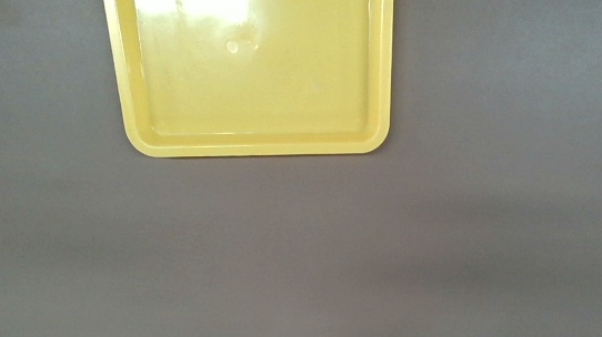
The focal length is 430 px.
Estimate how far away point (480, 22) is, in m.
0.532
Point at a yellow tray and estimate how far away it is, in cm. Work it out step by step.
Pixel: (243, 60)
Opposite edges: (114, 61), (390, 61)
Span in the image = 390 - 114 = 276 px
Physical span ≈ 33.1 cm
Depth = focal length · physical span / span in the image = 430 · 33.1 / 276 = 51.6 cm
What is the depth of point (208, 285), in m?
0.644
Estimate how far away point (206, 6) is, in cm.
51.9
